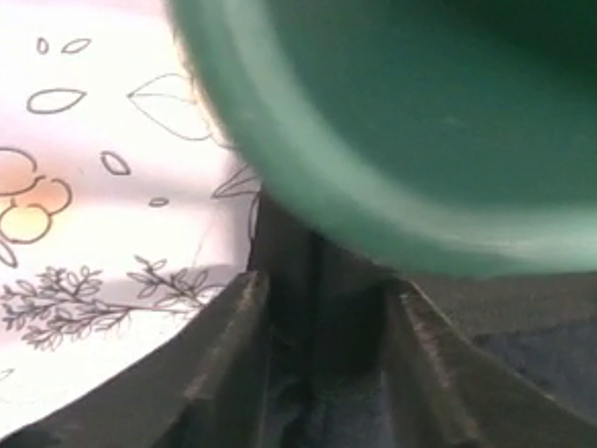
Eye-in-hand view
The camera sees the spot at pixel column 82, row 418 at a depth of 8.3 centimeters.
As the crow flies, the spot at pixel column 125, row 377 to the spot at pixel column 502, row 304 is 10.6 centimeters.
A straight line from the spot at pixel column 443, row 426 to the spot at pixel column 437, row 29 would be 5.4 centimeters long.
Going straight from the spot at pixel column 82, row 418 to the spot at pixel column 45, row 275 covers 6.3 centimeters.
